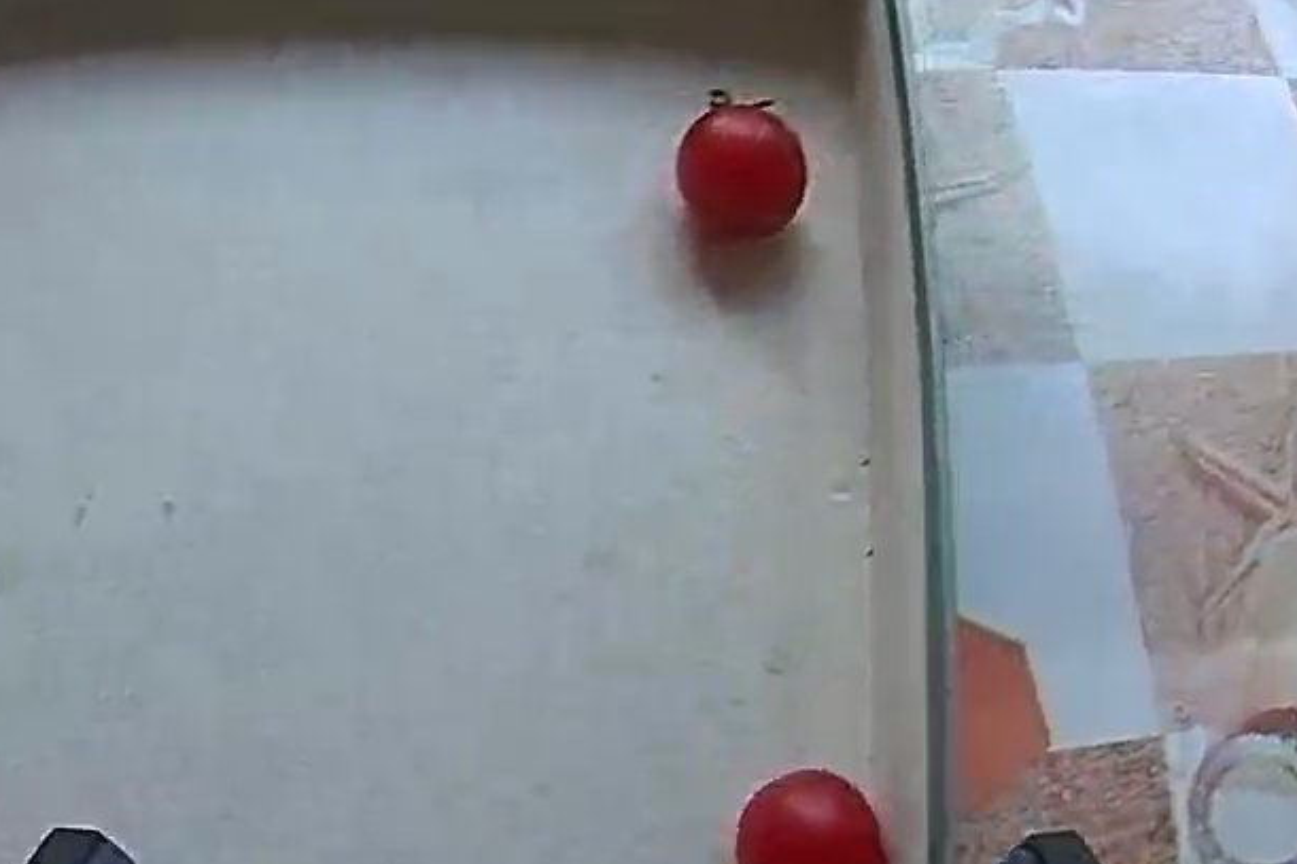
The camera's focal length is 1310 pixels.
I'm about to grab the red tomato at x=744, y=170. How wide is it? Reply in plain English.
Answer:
The width of the red tomato at x=744, y=170 is 0.8 inches.
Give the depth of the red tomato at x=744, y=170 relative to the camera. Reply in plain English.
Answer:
Relative to the camera, the red tomato at x=744, y=170 sits at a depth of 8.0 inches.
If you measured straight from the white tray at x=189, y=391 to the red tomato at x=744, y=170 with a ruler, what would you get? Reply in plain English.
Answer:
From the white tray at x=189, y=391 to the red tomato at x=744, y=170 it is 3.8 inches.
